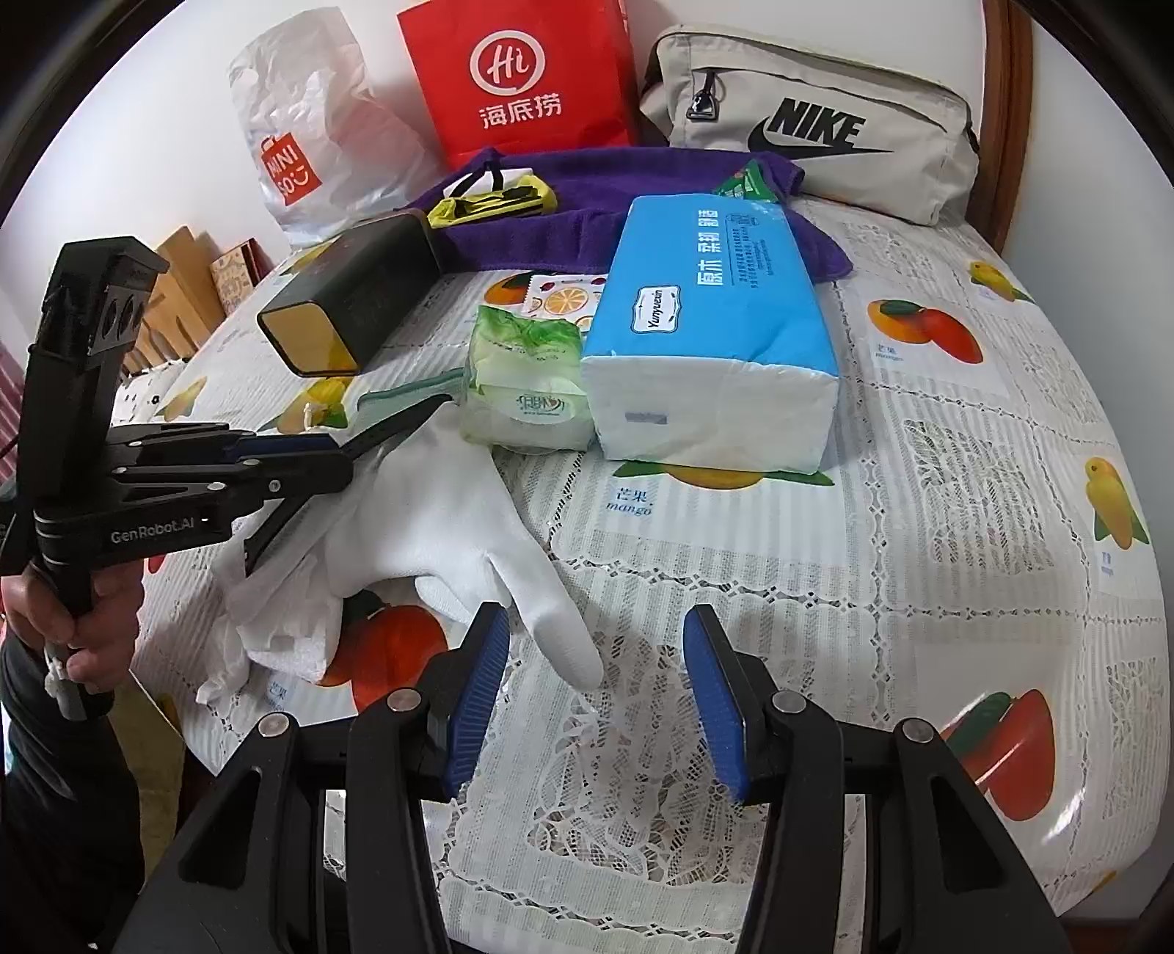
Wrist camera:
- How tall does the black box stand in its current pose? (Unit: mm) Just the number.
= 63
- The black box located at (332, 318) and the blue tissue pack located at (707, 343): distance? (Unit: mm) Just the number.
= 213
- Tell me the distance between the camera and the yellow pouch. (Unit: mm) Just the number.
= 303
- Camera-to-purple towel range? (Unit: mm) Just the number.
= 360
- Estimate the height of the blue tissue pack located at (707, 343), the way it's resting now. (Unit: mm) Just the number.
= 59
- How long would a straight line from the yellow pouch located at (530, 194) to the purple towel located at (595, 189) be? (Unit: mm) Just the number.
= 92
